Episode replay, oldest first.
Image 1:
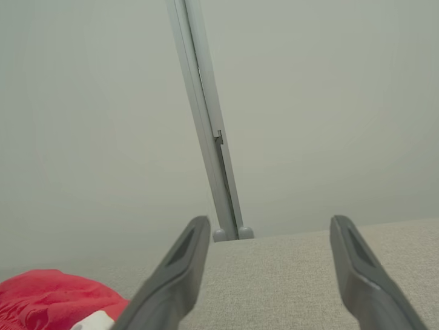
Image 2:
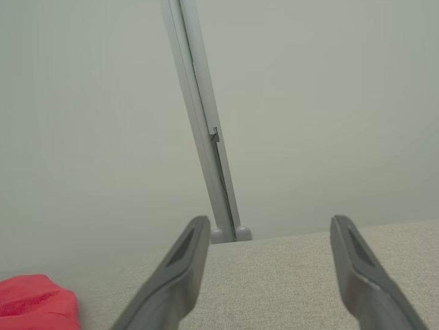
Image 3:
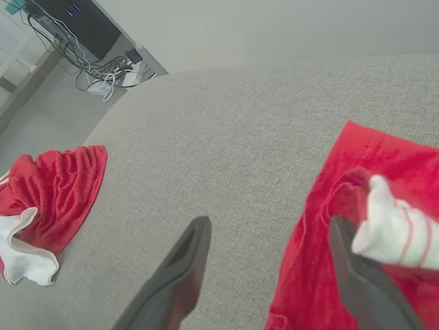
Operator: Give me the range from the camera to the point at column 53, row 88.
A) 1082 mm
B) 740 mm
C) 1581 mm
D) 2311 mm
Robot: D
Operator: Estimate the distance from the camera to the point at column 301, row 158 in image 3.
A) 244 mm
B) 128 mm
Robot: A
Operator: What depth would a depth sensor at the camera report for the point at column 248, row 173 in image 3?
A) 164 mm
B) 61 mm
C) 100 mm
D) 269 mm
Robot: D
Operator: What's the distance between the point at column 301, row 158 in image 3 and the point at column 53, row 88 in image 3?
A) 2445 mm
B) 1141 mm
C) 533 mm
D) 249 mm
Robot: A
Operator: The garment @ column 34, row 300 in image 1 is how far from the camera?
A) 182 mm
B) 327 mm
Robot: B
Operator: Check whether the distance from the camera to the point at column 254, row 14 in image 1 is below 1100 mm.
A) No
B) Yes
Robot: B
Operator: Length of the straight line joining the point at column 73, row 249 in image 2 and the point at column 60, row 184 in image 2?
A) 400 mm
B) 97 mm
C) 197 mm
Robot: C
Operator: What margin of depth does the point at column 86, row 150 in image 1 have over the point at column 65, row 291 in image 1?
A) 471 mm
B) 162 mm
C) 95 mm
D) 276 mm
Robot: A
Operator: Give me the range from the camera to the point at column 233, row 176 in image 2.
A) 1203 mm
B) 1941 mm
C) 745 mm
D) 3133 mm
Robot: C
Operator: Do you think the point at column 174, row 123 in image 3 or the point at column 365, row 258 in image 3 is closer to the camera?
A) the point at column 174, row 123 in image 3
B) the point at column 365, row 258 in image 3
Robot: B
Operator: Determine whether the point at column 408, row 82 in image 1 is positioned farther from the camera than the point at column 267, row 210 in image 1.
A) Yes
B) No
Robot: B
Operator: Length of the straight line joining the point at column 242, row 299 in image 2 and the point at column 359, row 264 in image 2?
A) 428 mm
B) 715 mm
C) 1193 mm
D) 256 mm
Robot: D
